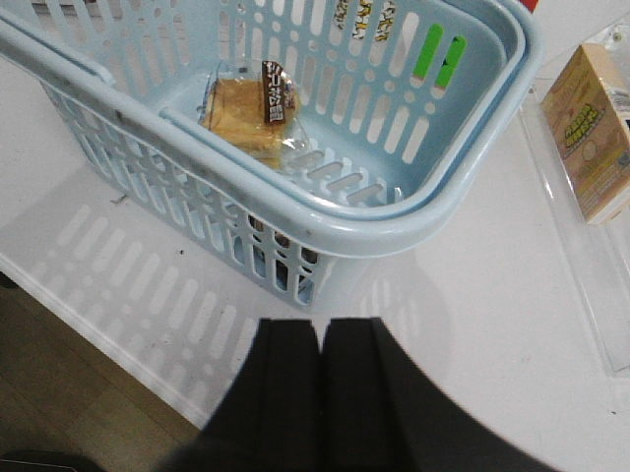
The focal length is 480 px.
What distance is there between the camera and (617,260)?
0.447 meters

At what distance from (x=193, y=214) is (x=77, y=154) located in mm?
150

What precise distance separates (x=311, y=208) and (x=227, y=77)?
1.060 ft

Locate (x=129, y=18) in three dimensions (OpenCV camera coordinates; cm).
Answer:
(-14.6, -16.6, 39.2)

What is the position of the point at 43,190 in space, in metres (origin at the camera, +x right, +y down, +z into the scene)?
(-0.229, -0.029, 0.418)

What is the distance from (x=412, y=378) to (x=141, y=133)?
0.639ft

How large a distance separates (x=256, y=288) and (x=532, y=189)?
0.290 m

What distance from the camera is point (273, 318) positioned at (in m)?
0.380

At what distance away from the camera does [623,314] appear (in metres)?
0.418

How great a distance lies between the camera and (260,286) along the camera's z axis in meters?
0.393

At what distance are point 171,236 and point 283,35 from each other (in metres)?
0.199

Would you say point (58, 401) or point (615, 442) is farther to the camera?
point (58, 401)

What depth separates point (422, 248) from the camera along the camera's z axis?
1.413 feet

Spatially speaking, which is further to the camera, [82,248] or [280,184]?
[82,248]

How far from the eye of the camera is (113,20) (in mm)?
380

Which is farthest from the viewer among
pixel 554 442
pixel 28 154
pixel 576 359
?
pixel 28 154

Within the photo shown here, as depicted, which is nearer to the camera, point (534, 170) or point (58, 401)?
point (534, 170)

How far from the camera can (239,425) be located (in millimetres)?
78

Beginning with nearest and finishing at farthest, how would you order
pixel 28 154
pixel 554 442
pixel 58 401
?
pixel 554 442
pixel 28 154
pixel 58 401

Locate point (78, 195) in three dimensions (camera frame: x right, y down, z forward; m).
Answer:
(-0.201, -0.025, 0.419)

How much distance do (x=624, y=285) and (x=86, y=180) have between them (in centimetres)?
48.5

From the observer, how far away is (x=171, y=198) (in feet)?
1.182

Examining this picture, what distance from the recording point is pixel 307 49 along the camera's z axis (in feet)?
1.376
